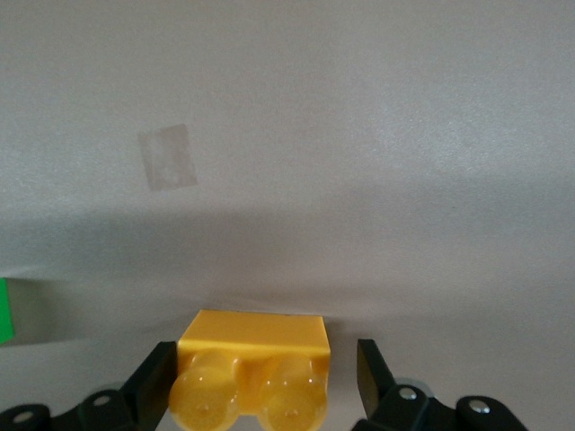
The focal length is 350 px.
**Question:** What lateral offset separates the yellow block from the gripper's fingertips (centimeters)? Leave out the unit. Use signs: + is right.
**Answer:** -0.3

